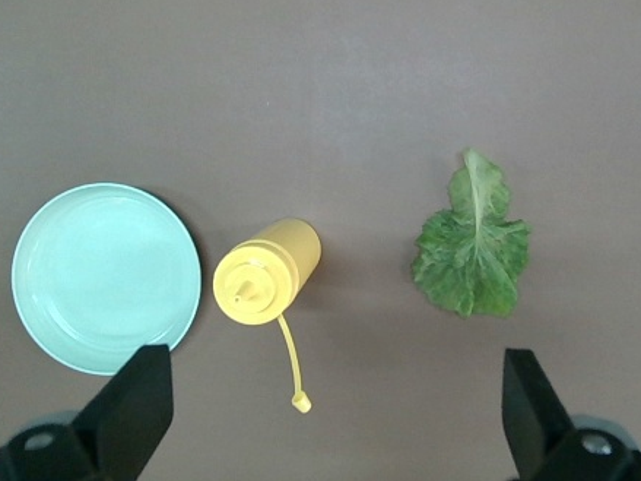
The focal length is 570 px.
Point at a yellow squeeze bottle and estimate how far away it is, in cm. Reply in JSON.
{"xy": [262, 275], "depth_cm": 42.5}
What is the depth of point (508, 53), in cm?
58.8
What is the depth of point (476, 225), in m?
0.57
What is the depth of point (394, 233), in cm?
59.4
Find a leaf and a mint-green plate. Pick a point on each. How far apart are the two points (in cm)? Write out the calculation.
Leaf: pixel (472, 258), depth ≈ 57.5 cm
Mint-green plate: pixel (105, 278), depth ≈ 59.5 cm
Difference in the image plane ≈ 38.5 cm
Depth difference = 59.5 - 57.5 = 2.0 cm
Straight-line distance = sqrt(difference in the image plane^2 + depth difference^2) = sqrt(38.5^2 + 2.0^2) = 38.6 cm
